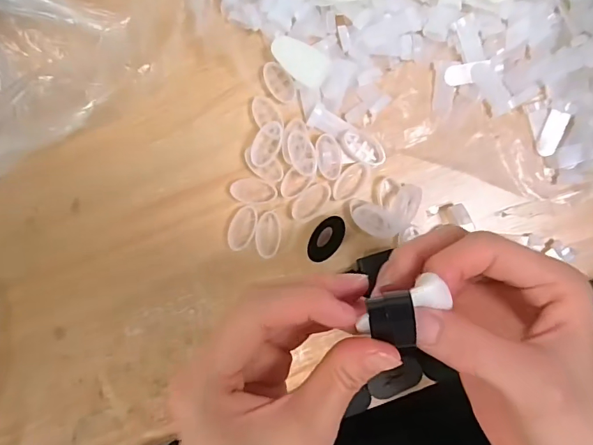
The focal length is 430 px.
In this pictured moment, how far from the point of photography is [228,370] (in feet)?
0.57

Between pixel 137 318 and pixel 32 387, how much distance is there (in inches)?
3.56

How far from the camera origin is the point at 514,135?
1.007 ft

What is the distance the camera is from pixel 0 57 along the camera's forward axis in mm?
275

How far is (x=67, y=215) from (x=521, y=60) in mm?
345

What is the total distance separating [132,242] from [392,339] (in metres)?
0.21

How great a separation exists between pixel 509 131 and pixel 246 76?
192 millimetres

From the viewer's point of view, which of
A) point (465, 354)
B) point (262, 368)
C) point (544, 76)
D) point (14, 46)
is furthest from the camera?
point (544, 76)

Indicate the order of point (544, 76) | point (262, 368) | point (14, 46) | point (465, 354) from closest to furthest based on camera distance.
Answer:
1. point (465, 354)
2. point (262, 368)
3. point (14, 46)
4. point (544, 76)

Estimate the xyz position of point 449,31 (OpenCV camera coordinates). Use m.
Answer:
(0.106, -0.133, 0.295)

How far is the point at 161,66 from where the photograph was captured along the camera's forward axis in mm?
258

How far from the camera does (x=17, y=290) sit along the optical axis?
0.31 m

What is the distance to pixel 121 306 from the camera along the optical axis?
31.5 cm

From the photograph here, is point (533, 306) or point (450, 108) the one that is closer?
point (533, 306)

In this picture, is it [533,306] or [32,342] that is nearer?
[533,306]

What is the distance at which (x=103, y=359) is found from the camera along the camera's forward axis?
314 mm

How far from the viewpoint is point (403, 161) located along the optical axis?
30.9 cm

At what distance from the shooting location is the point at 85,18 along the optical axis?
254 millimetres

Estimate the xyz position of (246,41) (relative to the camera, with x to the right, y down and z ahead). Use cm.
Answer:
(-3.6, -13.2, 30.5)

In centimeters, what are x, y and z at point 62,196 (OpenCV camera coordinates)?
(-16.8, -1.9, 30.4)

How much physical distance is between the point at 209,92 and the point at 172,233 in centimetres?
10.6

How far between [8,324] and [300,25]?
0.30 m

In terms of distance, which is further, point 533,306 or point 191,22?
point 191,22
